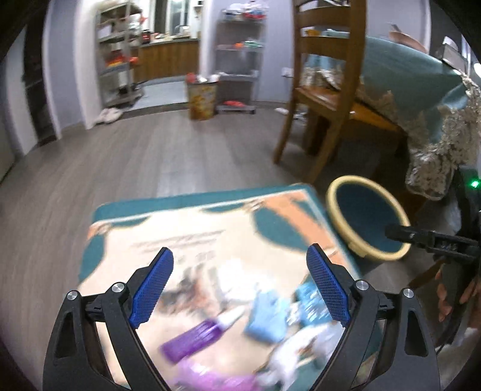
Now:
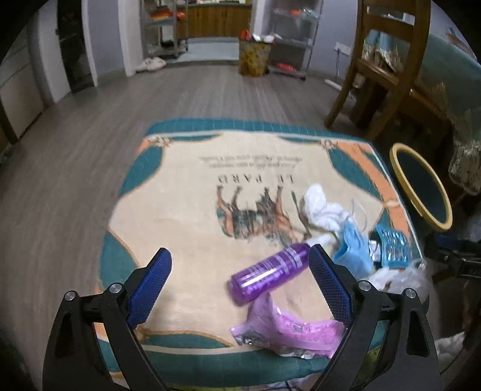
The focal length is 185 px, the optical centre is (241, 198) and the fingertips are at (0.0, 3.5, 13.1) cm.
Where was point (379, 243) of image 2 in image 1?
[301, 304]
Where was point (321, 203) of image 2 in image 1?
[233, 279]
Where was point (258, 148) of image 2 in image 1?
[183, 227]
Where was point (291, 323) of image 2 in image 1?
[211, 378]
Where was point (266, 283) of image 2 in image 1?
[190, 349]
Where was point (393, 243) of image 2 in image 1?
[317, 302]
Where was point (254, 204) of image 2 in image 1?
[177, 285]
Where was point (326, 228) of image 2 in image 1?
[241, 300]
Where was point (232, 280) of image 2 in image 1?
[163, 348]
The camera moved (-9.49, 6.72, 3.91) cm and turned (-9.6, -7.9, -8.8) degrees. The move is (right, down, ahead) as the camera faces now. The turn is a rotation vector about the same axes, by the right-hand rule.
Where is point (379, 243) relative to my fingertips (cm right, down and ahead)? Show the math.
Same point in image 1: (301, 304)
Lens distortion: too large to triangulate
Estimated depth ≈ 19.9 cm
Right of the camera ≈ 19.2 cm
Down from the camera ≈ 6.2 cm
From the fingertips = (right, down, depth) − fingertips = (19.2, 6.2, 19.9) − (0.0, 3.5, 13.1) = (19.2, 2.7, 6.8) cm
Is that point where the fingertips would close? no
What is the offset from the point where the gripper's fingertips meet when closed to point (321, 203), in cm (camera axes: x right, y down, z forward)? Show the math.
Same point in image 1: (233, 279)
Lens distortion: too large to triangulate
Estimated depth ≈ 22.6 cm
Right of the camera ≈ 10.5 cm
Down from the camera ≈ 0.6 cm
From the fingertips = (right, down, depth) − fingertips = (10.5, 0.6, 22.6) − (0.0, 3.5, 13.1) = (10.5, -2.9, 9.5) cm
Is that point where the fingertips would close? no
